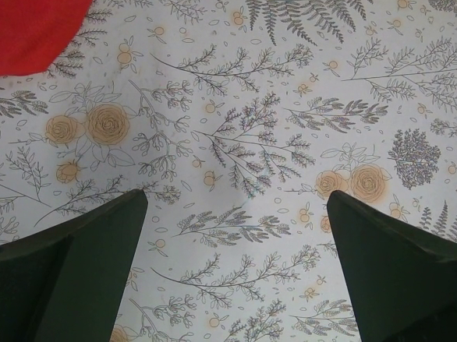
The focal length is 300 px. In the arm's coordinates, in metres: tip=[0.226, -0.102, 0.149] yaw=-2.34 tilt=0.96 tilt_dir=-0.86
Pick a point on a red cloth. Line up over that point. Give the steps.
Red cloth: pixel (41, 5)
Spot straight below the gripper: (219, 190)
Offset right in the picture ≈ -0.153 m
Offset up in the picture ≈ 0.155 m
Picture right, in the arm's axes = (cos(yaw), sin(yaw)) = (cos(-2.34), sin(-2.34)) = (-0.696, -0.718)
Picture up, in the arm's axes = (-sin(yaw), cos(yaw)) = (0.718, -0.696)
Move = offset right × picture right + offset up × picture up = -0.153 × (-0.696, -0.718) + 0.155 × (0.718, -0.696) = (0.218, 0.002) m
Goal = tip + move = (0.226, -0.102) + (0.218, 0.002) = (0.444, -0.100) m
Length of the move = √(0.218² + 0.002²) = 0.218 m
Lined up before the move (within 0.02 m)? 0.218 ≥ 0.02, so no
